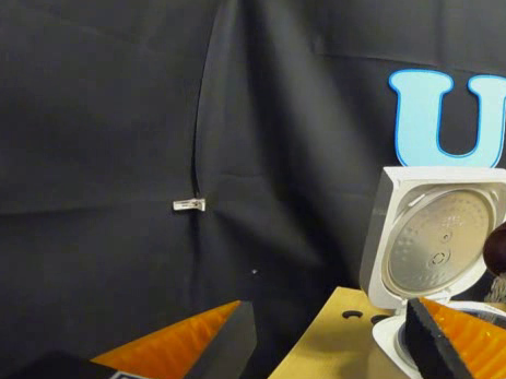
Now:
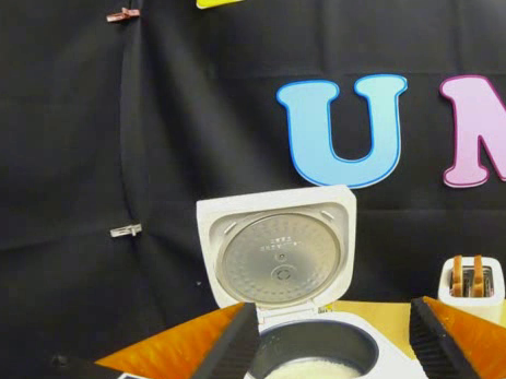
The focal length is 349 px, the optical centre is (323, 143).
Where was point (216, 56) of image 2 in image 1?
[325, 29]
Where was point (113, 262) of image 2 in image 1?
[167, 239]
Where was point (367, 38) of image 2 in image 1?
[483, 40]
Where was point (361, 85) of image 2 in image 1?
[474, 83]
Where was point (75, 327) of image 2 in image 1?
[112, 311]
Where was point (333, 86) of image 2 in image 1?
[448, 80]
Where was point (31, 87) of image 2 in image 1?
[118, 21]
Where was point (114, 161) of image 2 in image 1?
[188, 124]
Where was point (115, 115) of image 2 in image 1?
[197, 74]
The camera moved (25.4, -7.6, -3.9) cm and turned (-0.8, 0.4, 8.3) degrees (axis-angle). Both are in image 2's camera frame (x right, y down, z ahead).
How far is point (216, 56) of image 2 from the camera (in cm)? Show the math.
Match in image 1: (325, 29)
Lens distortion: too large to triangulate
Depth ≈ 93.4 cm
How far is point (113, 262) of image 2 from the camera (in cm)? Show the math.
Match in image 1: (167, 239)
Lens distortion: too large to triangulate
Depth ≈ 83.6 cm
